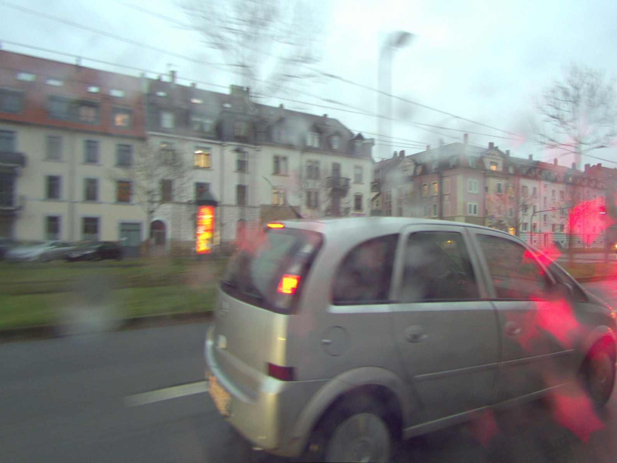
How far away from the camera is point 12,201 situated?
3274 centimetres

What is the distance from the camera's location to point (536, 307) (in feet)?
9.91

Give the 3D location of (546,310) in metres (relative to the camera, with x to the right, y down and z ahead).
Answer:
(1.98, 0.63, 3.02)

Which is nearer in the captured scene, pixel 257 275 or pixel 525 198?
pixel 257 275

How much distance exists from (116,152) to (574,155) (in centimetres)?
3580

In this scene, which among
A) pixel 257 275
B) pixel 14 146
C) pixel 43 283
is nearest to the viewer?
pixel 257 275

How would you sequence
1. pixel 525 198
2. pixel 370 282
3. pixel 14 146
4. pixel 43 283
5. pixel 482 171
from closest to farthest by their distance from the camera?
1. pixel 370 282
2. pixel 43 283
3. pixel 14 146
4. pixel 482 171
5. pixel 525 198

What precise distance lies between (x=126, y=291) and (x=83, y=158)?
3122cm

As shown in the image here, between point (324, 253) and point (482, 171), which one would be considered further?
point (482, 171)

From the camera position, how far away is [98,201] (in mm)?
35376

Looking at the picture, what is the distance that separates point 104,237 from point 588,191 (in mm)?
85699

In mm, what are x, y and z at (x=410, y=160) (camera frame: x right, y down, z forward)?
(18419, -12259, 67137)

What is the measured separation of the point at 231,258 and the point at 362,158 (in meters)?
48.5

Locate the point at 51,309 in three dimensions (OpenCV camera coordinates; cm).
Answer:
(-426, 126, 663)

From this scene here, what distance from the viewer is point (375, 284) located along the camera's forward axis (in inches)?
86.4

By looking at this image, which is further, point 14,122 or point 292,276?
point 14,122

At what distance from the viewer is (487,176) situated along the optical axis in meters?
58.9

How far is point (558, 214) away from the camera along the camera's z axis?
2759 inches

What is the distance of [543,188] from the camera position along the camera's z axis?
67428 millimetres

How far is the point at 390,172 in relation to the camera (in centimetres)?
2513

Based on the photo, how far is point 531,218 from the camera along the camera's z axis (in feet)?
216

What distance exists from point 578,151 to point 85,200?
120 feet

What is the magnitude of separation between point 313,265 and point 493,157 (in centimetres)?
6748
